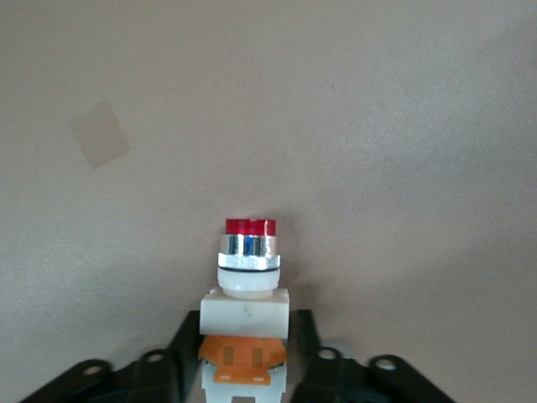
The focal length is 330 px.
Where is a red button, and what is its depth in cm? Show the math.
Position in the image: (236, 226)
Edges: (226, 227), (275, 227)
Apparent size = 275 - 226 = 49 px
Physical size ≈ 2.1 cm
Distance from the camera = focal length · physical size / apparent size = 330 · 2.1 / 49 = 14.1 cm
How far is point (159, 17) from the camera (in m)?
0.164
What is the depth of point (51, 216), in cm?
16.2
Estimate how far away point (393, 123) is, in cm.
15.9
